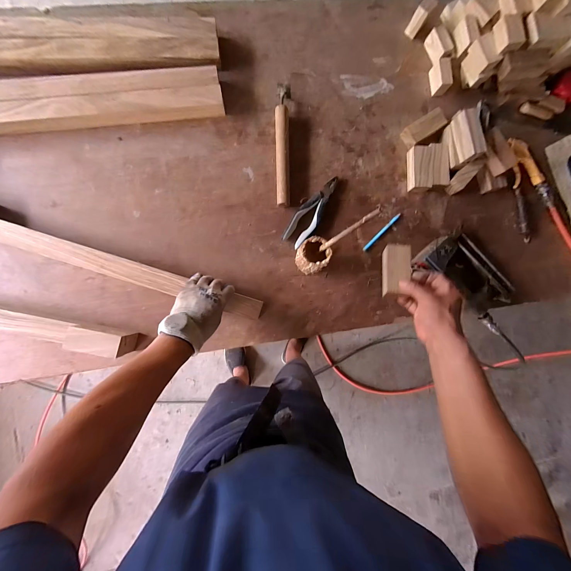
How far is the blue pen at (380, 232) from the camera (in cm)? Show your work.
Edge pixels: (363, 251), (400, 214)
Actual span across the view ≈ 13.0 cm
Span in pixels = √((400 - 363)² + (251 - 214)²) = 52 px
Focal length ≈ 260 px
Distance = focal length · actual span / span in pixels = 260 · 13.0 / 52 = 65.0 cm
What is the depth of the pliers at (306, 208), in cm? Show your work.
Edge pixels: (338, 177), (294, 248)
Actual span across the view ≈ 20.0 cm
Span in pixels = √((338 - 294)² + (248 - 177)²) = 84 px
Distance = focal length · actual span / span in pixels = 260 · 20.0 / 84 = 61.9 cm
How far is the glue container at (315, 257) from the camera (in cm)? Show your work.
Edge pixels: (313, 235), (313, 274)
Actual span across the view ≈ 8.5 cm
Span in pixels = 274 - 235 = 39 px
Distance = focal length · actual span / span in pixels = 260 · 8.5 / 39 = 56.7 cm
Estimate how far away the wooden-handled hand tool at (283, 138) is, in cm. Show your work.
Edge pixels: (282, 84), (281, 206)
Actual span across the view ≈ 28.7 cm
Span in pixels = √((282 - 281)² + (206 - 84)²) = 122 px
Distance = focal length · actual span / span in pixels = 260 · 28.7 / 122 = 61.2 cm
